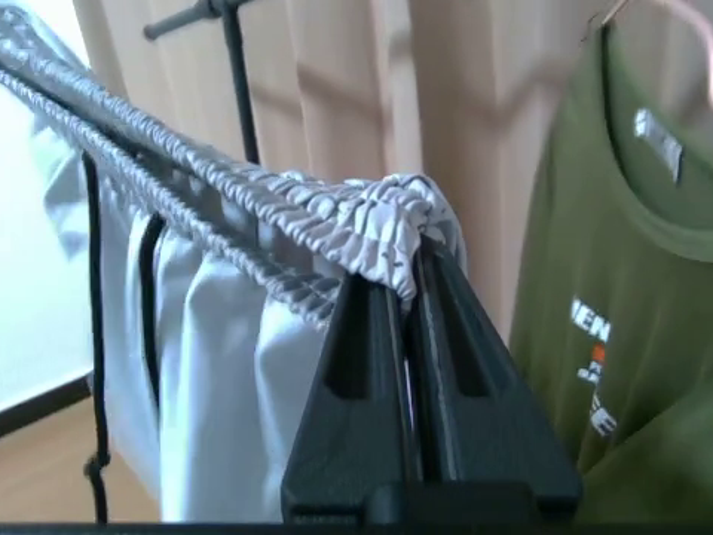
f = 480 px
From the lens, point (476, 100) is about 51.6 cm away.
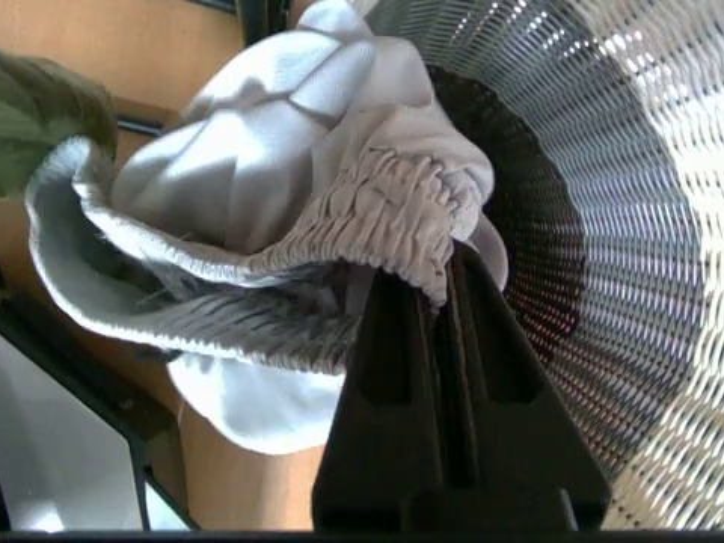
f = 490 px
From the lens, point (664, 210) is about 43.2 cm away.
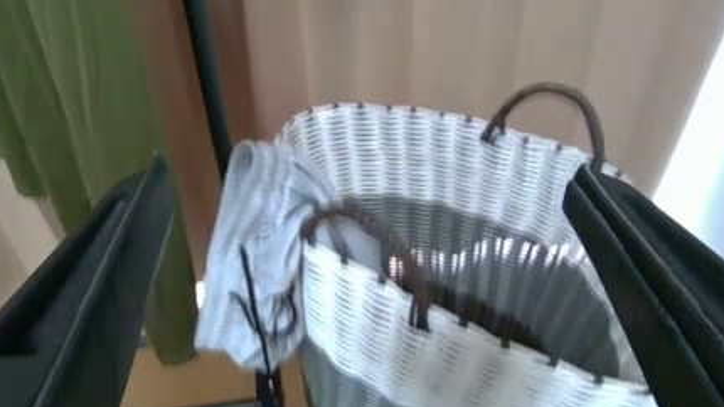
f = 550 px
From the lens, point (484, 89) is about 94.3 cm away.
